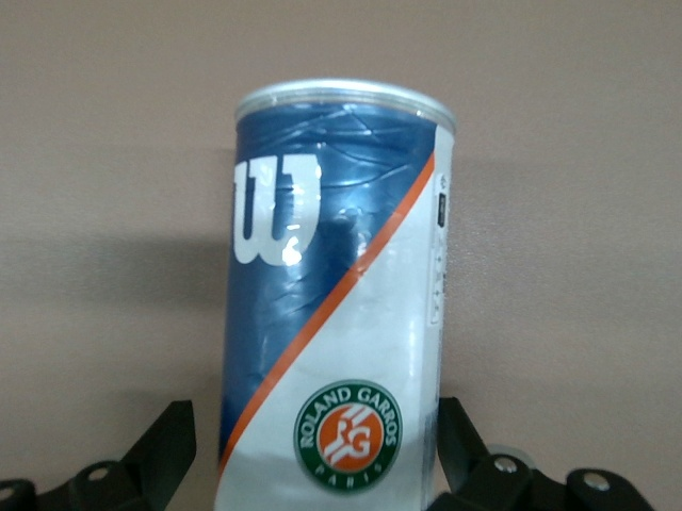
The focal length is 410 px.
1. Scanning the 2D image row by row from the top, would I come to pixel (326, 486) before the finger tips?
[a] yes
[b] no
[b] no
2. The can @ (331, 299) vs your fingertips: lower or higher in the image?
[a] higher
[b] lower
[a] higher
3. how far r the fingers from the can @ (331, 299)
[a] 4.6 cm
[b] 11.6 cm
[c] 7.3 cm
[c] 7.3 cm
